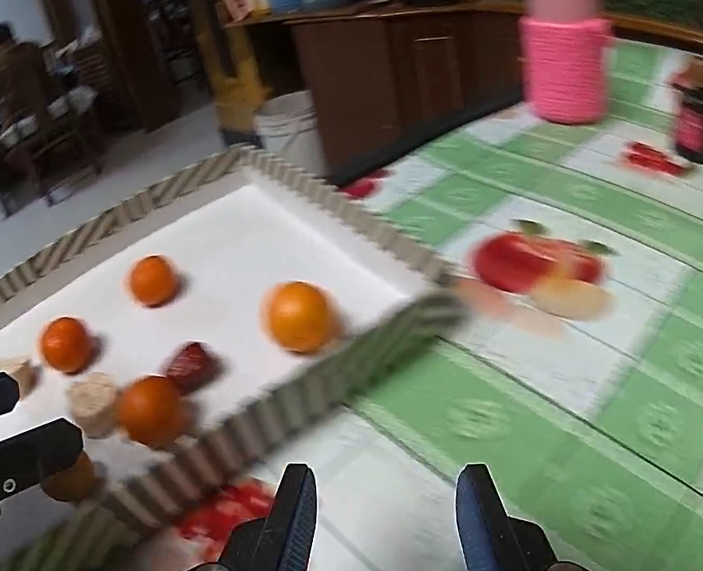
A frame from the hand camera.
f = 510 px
Quick one: depth of point (45,215) (millimeters)? Digits only.
2694
Looking at this photo, what's the depth of point (395,443) (millimeters)? Digits only.
206
I want the depth gap: how far behind point (400,213) is point (250,86) (millimeters)? Digits only.
1701
Point (300,278) — depth (millimeters)? Digits only.
293
Estimate the real-world distance between point (610,176) and point (395,443). Measure in millimeters. Digits only.
281
Guess how far point (610,176) is from the lens. Measure in millimeters. Digits only.
352
